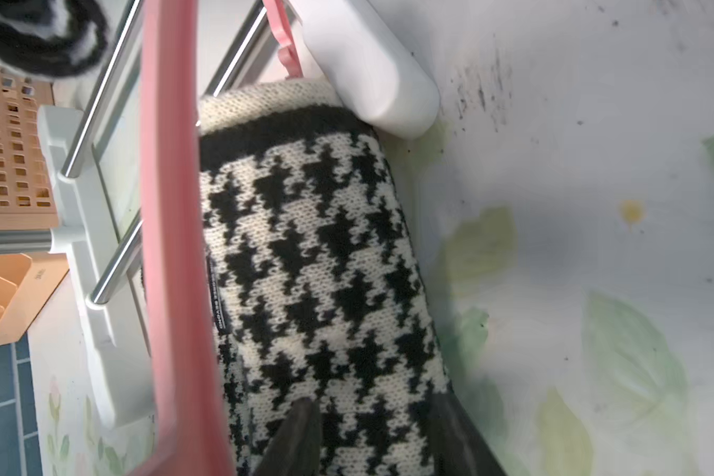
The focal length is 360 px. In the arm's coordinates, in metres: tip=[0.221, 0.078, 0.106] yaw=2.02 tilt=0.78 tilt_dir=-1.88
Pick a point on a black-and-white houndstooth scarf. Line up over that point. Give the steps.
Black-and-white houndstooth scarf: at (321, 291)
Where the gripper would land: (484, 322)
Gap right in the picture ~ -0.043 m
Gap up in the picture ~ 0.020 m
Picture right, in the arm's axes = (cos(yaw), sin(yaw)) = (cos(2.02), sin(2.02)) = (-0.434, 0.901)
Picture up, in the arm's axes = (-sin(yaw), cos(yaw)) = (-0.901, -0.434)
Move = gap right * picture right + gap up * picture up = -0.043 * (-0.434, 0.901) + 0.020 * (-0.901, -0.434) = (0.001, -0.047) m
Target = tip + move = (0.221, 0.078) + (0.001, -0.047) = (0.222, 0.031) m
Length of the move = sqrt(0.001**2 + (-0.047)**2) = 0.047 m
Lined up already (within 0.02 m)? 0.047 >= 0.02, so no
